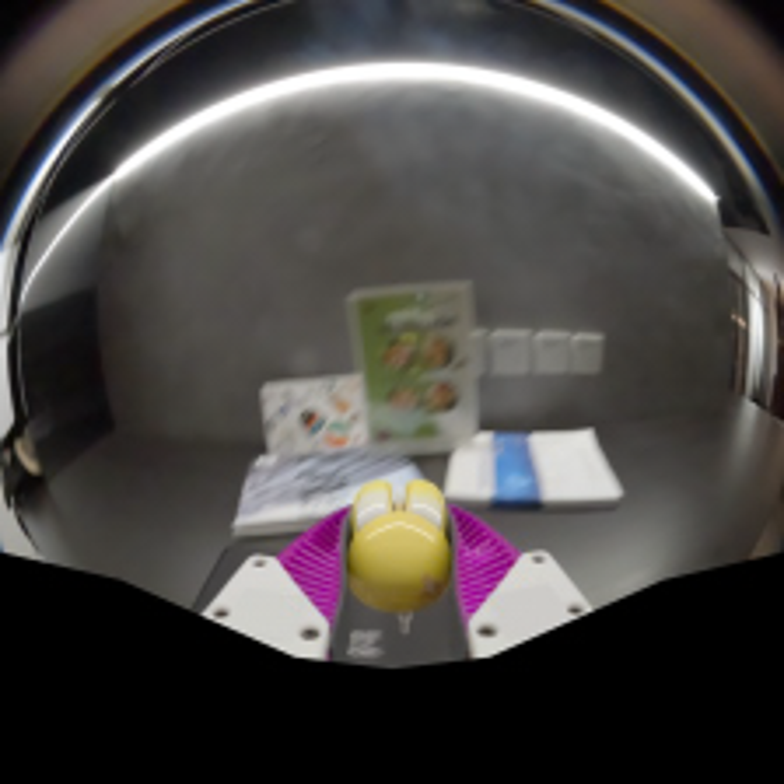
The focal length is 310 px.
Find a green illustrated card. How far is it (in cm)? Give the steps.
Location: (411, 344)
Edge pixels: (410, 288), (419, 453)
Apparent size = √((419 - 410)² + (453 - 288)²) = 165 px
Real size ≈ 31.1 cm
Depth = focal length · real size / apparent size = 310 · 31.1 / 165 = 58.4 cm
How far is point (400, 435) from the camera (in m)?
0.589
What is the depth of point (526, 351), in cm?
60.6
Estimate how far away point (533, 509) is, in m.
0.408
